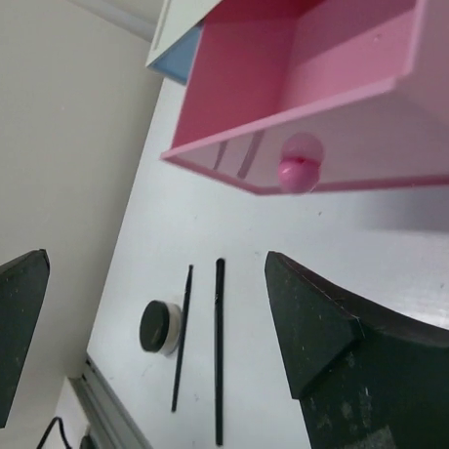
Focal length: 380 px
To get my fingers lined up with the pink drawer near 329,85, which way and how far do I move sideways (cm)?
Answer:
Roughly 9.6 centimetres right for the pink drawer near 329,85.
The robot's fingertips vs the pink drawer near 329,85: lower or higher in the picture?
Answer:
The robot's fingertips are lower in the picture.
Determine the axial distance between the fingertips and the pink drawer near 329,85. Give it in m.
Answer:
Approximately 0.115 metres.
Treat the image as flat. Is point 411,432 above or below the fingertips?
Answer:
Point 411,432 appears below the fingertips in the image.
